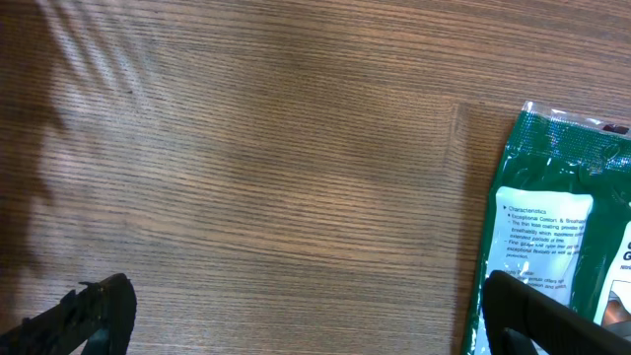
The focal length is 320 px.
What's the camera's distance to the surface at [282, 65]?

16.8 centimeters

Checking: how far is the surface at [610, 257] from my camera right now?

19.1 centimeters

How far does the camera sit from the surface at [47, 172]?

16.0 centimeters

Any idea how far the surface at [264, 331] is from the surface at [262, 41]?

15.6 centimeters

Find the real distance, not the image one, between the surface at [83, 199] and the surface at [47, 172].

2.2 centimeters

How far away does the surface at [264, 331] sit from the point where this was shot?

17.6 centimeters

